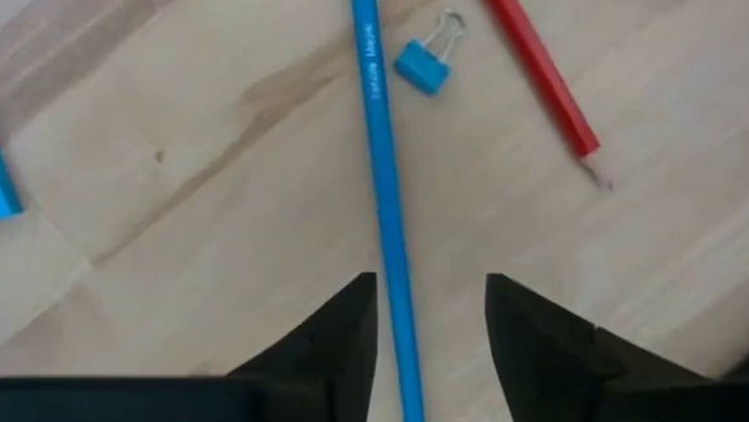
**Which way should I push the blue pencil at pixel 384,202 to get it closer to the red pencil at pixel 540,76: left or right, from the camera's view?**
right

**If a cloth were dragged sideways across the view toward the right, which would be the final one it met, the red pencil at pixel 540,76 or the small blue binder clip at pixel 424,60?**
the red pencil

